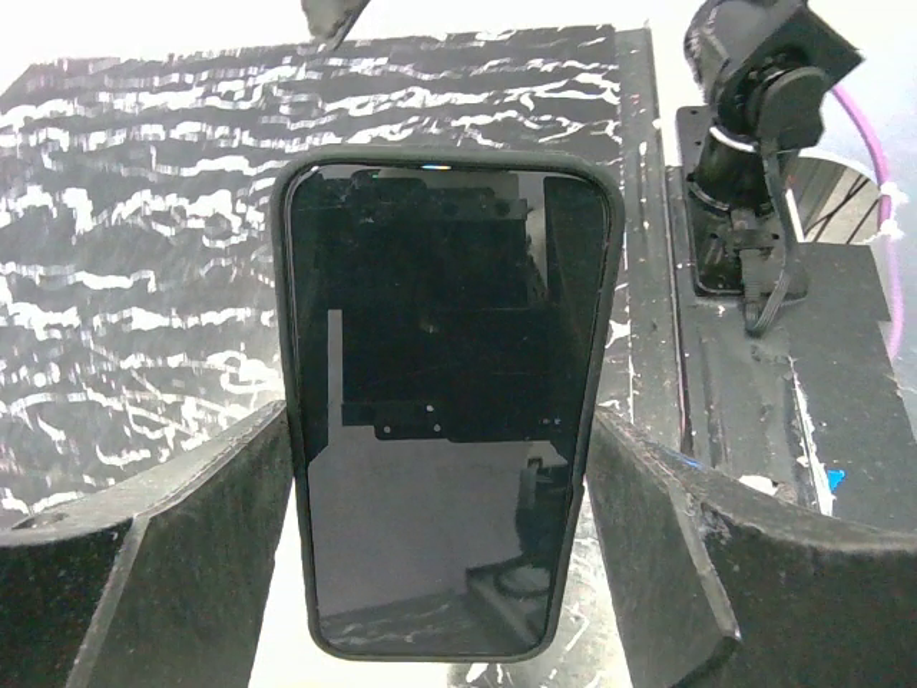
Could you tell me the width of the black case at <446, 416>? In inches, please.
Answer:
Probably around 2.8 in.
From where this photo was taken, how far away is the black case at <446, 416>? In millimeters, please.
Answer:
The black case at <446, 416> sits about 130 mm away.
